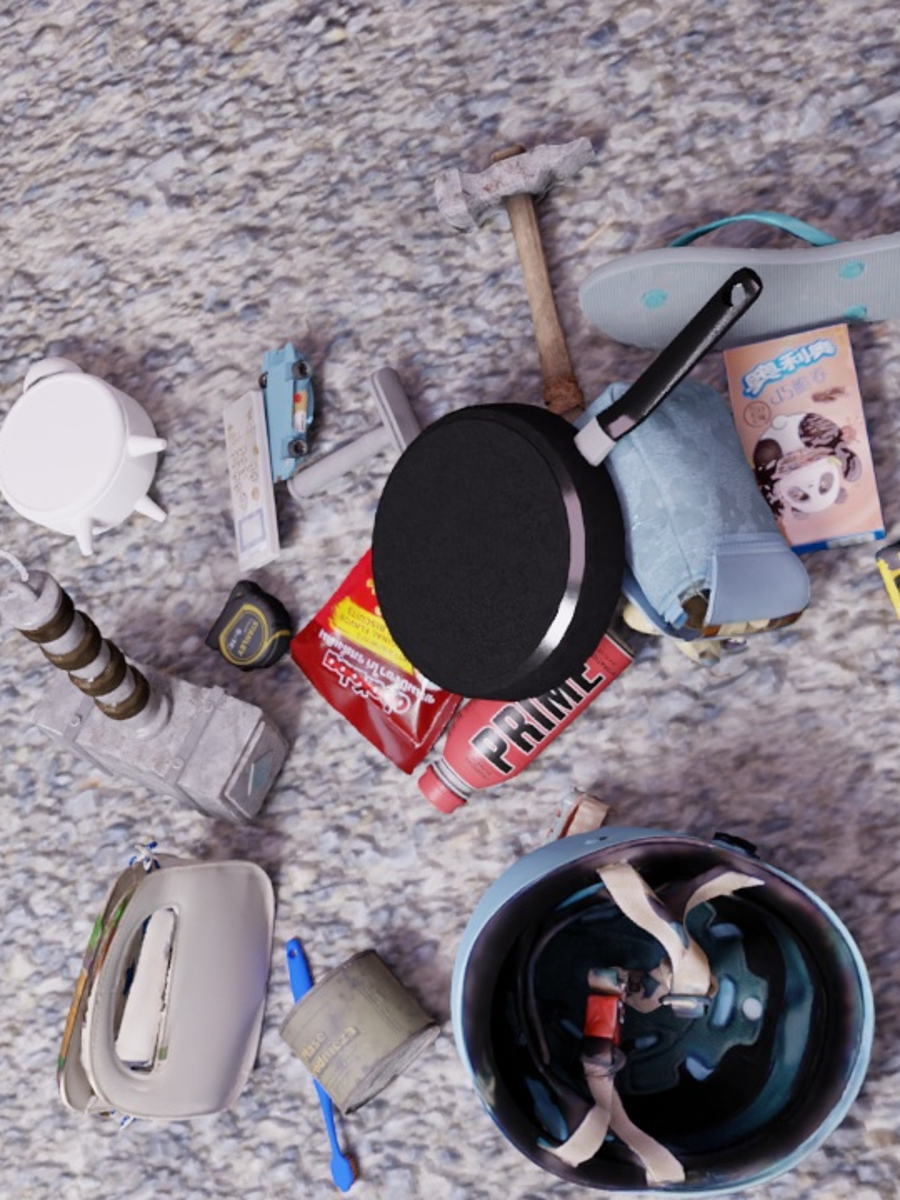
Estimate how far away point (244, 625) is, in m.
1.161
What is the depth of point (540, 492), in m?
0.968
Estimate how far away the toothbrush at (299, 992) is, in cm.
111.9
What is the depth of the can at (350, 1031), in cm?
107.2
